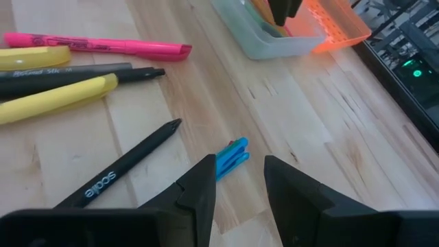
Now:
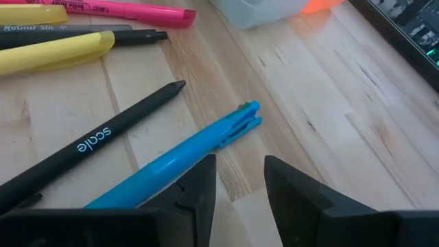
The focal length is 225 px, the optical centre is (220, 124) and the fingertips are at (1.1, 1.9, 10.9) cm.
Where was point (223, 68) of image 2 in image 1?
[215, 102]
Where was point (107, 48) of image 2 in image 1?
[110, 90]
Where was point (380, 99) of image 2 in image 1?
[356, 125]
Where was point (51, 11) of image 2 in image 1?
[56, 54]
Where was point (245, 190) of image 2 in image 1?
[233, 223]
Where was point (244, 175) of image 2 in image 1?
[233, 209]
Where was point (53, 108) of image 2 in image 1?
[60, 152]
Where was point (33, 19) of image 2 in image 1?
[40, 63]
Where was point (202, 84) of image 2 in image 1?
[196, 119]
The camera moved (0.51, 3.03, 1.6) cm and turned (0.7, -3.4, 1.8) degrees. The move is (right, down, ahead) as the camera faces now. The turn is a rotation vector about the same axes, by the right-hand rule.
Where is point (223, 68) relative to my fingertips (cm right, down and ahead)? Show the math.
Match in image 1: (215, 102)
Lens distortion: small
Corrected for the turn = (215, 102) rotated by (-0.7, 3.4, -1.8) degrees = (228, 105)
Disparity in y = 105 - 68 = 37 px
Pixels from centre = 105 - 124 = -19 px
Depth = (focal length * move down - pixels from centre * move ahead) / disparity = (225 * 3.03 - (-19) * 1.6) / 37 = (681.75 - (-30.4)) / 37 = 712.15 / 37 = 19.2 cm
Right of the camera = (x - centre x) * depth / focal length = (223 - 220) * 19.2 / 225 = 0.3 cm
Down from the camera = (y - centre y) * depth / focal length = (68 - 124) * 19.2 / 225 = -4.8 cm
Offset = (right, down, depth) - fingertips = (0.3, -4.8, 19.2) - (1.1, 1.9, 10.9) = (-0.8, -6.7, 8.3) cm
Is that point where the fingertips would close? no
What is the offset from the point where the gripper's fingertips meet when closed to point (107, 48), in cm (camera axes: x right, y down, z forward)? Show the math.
Match in image 1: (110, 90)
Lens distortion: small
Corrected for the turn = (110, 90) rotated by (-0.7, 3.4, -1.8) degrees = (125, 97)
Disparity in y = 97 - 48 = 49 px
Pixels from centre = 97 - 124 = -27 px
Depth = (focal length * move down - pixels from centre * move ahead) / disparity = (225 * 3.03 - (-27) * 1.6) / 49 = (681.75 - (-43.2)) / 49 = 724.95 / 49 = 14.8 cm
Right of the camera ~ -7.6 cm
Down from the camera ~ -5.1 cm
Offset = (right, down, depth) - fingertips = (-7.6, -5.1, 14.8) - (1.1, 1.9, 10.9) = (-8.7, -7.0, 3.9) cm
Is that point where the fingertips would close? no
